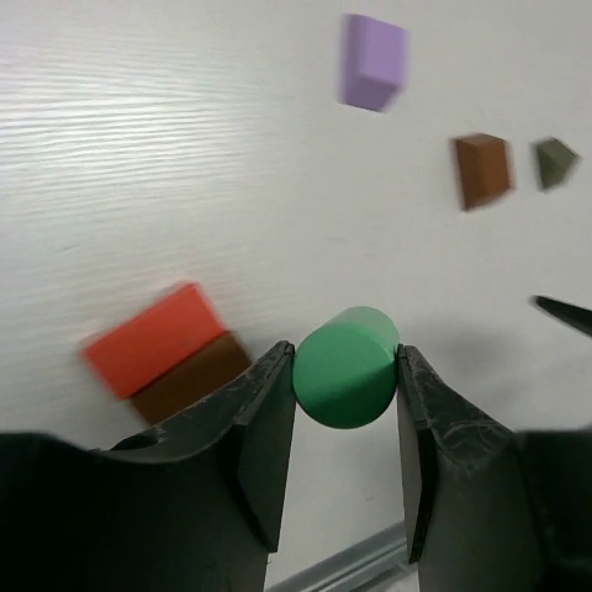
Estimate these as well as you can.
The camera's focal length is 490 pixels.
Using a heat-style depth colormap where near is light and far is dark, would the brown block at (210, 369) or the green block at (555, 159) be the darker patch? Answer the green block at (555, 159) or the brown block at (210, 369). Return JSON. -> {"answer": "the green block"}
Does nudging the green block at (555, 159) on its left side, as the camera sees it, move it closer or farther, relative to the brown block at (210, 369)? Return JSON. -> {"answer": "farther"}
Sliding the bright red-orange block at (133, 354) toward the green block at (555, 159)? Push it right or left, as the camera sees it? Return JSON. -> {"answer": "right"}
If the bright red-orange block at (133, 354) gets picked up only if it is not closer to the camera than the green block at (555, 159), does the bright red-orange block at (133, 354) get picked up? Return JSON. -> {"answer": "no"}
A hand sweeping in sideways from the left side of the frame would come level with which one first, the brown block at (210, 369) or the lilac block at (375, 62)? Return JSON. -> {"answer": "the brown block"}
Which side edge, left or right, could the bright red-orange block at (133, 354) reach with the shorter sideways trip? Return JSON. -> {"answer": "left"}
